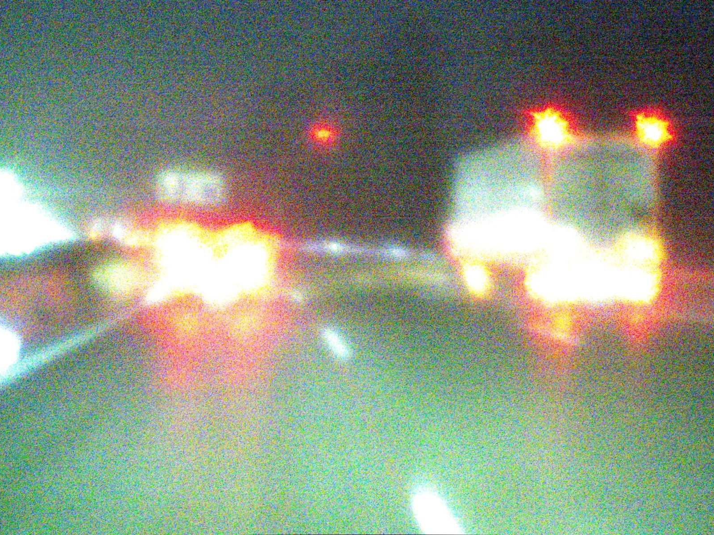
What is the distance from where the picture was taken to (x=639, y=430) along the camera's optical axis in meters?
12.1

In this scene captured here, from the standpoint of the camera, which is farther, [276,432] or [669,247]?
[669,247]

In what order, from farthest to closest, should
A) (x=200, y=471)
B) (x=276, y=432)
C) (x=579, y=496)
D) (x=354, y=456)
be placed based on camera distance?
(x=276, y=432) > (x=354, y=456) > (x=200, y=471) > (x=579, y=496)

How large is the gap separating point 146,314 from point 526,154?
28.3 ft

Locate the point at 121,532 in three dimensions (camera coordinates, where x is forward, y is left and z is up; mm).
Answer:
(8027, 1238, -1382)

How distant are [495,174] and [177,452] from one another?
21844 millimetres

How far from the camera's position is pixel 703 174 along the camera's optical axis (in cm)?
3214

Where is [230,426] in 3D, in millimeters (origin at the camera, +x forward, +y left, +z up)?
(12419, 1029, -1286)

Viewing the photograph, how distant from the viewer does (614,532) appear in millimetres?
8129

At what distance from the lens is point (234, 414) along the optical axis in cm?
1334

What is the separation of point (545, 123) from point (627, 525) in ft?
78.9

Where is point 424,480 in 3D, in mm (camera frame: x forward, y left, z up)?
(9713, -430, -1346)

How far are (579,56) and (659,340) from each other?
6.16m

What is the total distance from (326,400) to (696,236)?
19.1m

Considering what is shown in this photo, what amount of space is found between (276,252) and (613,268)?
23.3 feet

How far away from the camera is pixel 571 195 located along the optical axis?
1261 inches

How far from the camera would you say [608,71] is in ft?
105

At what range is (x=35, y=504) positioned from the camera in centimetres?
894

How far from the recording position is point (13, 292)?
23.8 meters

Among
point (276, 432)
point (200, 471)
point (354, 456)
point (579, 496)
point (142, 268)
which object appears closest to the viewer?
point (579, 496)

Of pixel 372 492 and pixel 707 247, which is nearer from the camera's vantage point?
pixel 372 492

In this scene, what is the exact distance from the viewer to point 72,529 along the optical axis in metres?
8.09
